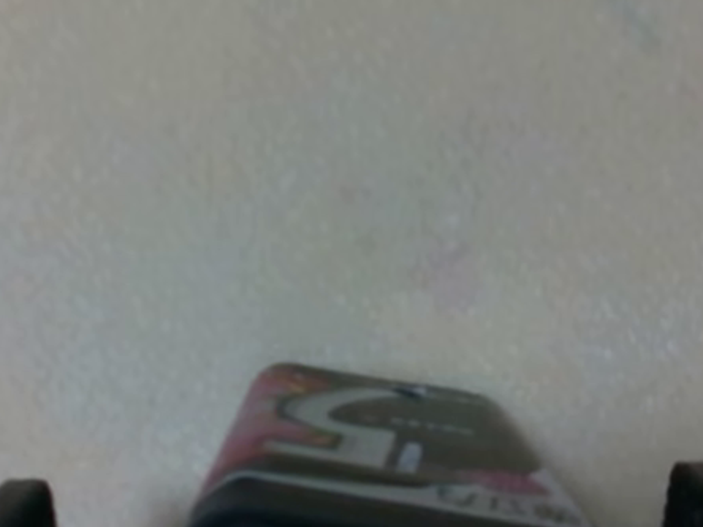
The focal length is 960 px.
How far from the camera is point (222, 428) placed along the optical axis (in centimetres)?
15.2

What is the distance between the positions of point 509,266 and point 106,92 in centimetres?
6.7

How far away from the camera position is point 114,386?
15.1 cm

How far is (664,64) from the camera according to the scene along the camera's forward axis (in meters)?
0.149

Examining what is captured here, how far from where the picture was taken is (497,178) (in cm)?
14.9

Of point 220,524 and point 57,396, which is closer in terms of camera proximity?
point 220,524

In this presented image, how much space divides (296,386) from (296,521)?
0.057 meters

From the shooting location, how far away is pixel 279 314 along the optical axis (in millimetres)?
151

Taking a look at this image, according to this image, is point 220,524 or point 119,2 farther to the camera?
point 119,2

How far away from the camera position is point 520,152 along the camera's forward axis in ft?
0.490

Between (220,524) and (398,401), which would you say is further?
(398,401)

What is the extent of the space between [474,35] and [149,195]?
5.5 centimetres

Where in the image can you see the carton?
(393, 459)

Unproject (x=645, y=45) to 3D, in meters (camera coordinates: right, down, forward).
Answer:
(0.044, -0.033, 0.149)

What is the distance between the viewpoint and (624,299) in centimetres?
15.1

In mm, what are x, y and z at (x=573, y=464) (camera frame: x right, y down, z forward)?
(35, 32, 152)

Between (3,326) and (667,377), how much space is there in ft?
0.340

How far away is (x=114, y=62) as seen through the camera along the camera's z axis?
0.486 feet
